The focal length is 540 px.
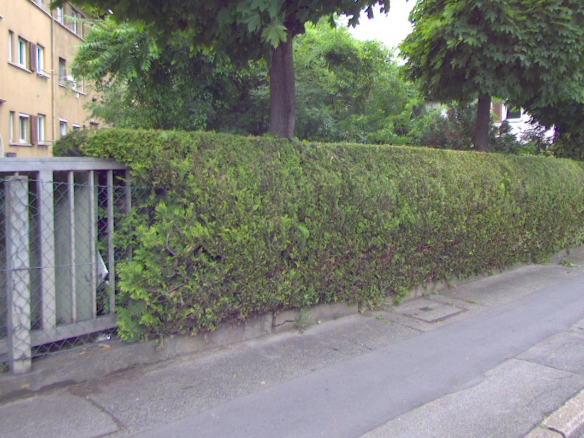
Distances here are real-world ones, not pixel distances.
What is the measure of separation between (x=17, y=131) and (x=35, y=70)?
11.2ft

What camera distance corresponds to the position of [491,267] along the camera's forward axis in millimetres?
7570

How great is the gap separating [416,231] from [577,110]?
6414 mm

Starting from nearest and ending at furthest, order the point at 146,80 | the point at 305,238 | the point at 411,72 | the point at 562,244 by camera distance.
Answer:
the point at 305,238
the point at 411,72
the point at 562,244
the point at 146,80

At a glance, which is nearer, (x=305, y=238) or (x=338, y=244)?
(x=305, y=238)

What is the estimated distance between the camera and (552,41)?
23.1 ft

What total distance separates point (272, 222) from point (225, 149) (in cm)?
67

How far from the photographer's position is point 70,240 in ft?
11.2

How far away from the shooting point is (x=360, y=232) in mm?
5133

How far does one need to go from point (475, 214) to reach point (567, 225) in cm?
341

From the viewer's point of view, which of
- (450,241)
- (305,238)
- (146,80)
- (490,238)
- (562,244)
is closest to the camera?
(305,238)

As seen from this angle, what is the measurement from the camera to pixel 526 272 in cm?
786

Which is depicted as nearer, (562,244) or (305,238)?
(305,238)

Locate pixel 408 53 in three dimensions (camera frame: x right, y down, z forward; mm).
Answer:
(1645, -2258, 7676)

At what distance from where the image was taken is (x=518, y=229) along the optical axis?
25.4 ft

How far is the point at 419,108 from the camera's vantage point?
590 inches

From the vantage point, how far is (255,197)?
4.14 m

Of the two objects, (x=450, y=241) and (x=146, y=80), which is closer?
(x=450, y=241)

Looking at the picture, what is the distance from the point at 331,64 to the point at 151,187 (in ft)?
30.9

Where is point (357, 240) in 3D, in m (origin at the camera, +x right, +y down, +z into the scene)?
(0.60, 0.19, 5.13)

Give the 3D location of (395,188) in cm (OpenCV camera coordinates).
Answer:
(102, -30, 552)

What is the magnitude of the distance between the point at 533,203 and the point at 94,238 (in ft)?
21.3

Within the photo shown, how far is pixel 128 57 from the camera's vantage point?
11.7 m
